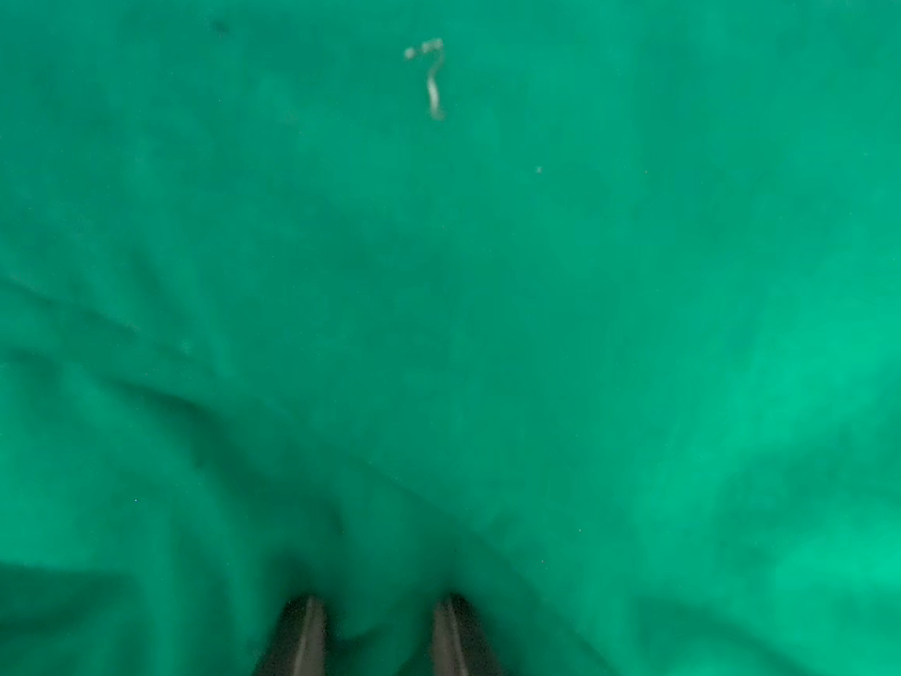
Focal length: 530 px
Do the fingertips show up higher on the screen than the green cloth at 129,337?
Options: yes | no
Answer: no
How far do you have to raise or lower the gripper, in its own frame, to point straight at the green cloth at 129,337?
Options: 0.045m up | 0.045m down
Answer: 0.045m up
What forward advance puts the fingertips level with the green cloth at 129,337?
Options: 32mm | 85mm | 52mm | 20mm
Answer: 20mm
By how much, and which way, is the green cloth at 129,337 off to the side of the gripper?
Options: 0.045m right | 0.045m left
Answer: 0.045m left
